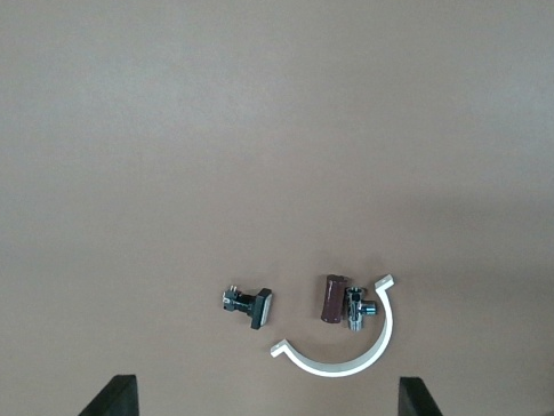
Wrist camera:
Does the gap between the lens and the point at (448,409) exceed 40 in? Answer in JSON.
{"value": false}
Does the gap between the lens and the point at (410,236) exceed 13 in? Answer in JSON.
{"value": true}
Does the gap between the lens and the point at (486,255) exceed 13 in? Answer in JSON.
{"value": true}
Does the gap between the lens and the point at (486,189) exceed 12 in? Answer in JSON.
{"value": true}
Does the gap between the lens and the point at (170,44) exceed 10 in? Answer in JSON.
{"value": true}
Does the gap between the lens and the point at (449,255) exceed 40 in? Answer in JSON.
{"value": false}
